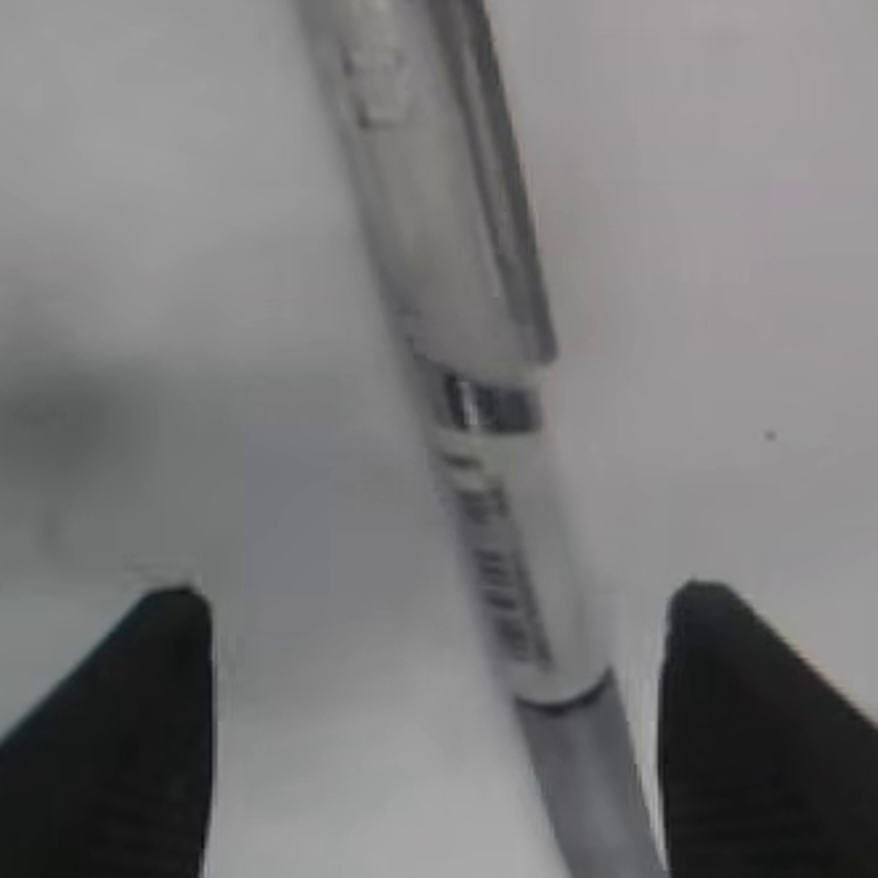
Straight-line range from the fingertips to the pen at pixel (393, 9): six centimetres.
